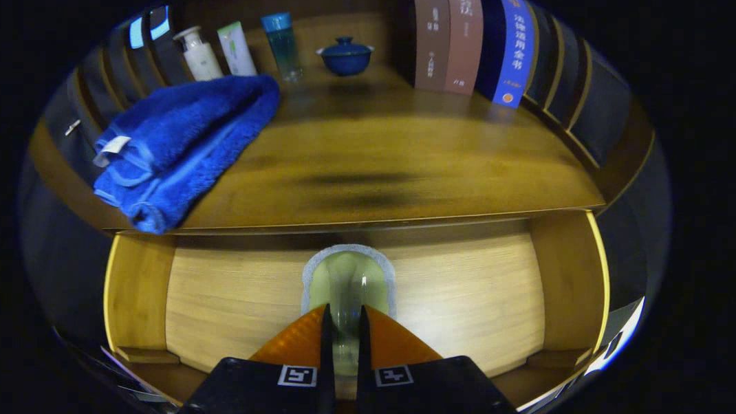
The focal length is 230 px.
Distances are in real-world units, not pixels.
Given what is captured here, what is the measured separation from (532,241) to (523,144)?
150 mm

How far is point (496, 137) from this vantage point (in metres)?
0.167

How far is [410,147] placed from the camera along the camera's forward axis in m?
0.155

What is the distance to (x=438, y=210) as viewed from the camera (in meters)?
0.122

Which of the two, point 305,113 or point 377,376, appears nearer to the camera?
point 377,376

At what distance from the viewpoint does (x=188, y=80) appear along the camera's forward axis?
0.227m

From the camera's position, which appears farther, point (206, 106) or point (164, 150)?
point (206, 106)

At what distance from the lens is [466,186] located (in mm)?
132

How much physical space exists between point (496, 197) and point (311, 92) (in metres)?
0.220

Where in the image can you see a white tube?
[236,49]

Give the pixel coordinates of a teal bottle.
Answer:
[282, 42]

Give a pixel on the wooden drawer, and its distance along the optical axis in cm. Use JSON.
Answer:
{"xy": [473, 300], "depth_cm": 19.8}

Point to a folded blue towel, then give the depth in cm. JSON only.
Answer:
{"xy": [184, 142], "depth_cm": 10.9}

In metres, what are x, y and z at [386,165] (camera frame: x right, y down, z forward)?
(0.013, -0.031, 0.144)

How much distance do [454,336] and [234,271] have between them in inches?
9.94

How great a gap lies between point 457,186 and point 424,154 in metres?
0.036

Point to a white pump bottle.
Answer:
(198, 52)

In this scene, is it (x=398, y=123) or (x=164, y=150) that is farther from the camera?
(x=398, y=123)

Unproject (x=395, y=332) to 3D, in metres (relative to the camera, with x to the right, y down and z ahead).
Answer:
(0.016, 0.072, 0.097)

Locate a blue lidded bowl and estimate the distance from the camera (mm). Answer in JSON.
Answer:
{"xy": [345, 56], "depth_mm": 208}

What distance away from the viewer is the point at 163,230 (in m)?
0.099

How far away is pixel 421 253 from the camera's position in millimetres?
229

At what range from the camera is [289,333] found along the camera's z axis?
0.302ft
